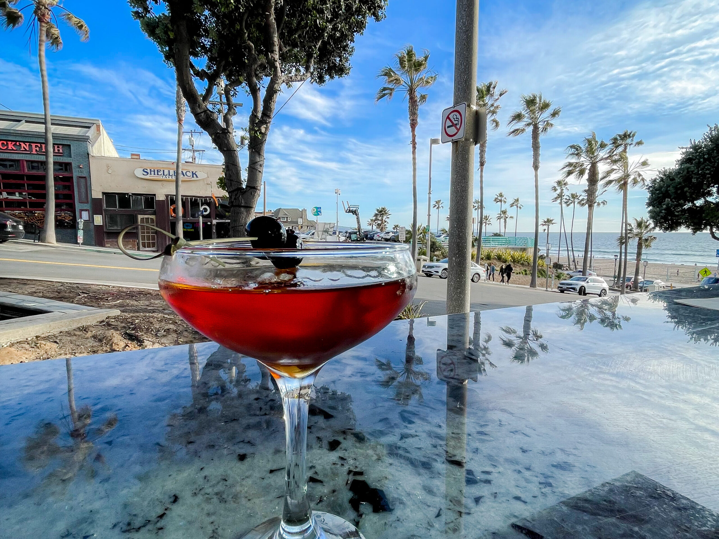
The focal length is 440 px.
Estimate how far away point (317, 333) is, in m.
0.164
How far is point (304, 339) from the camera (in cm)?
16.4
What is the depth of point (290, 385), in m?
0.168
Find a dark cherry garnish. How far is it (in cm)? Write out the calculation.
Pixel: (274, 240)
Endpoints: (252, 219), (299, 263)
Span in pixels = √((299 - 252)² + (263 - 219)²) = 64 px
Actual span ≈ 2.5 cm
Distance = focal length × actual span / span in pixels = 440 × 2.5 / 64 = 17.2 cm
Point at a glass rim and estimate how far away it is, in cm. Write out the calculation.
Pixel: (294, 253)
Endpoints: (175, 253), (408, 249)
Span in pixels = √((408 - 175)² + (253 - 249)²) = 233 px
Actual span ≈ 8.9 cm
Distance = focal length × actual span / span in pixels = 440 × 8.9 / 233 = 16.8 cm
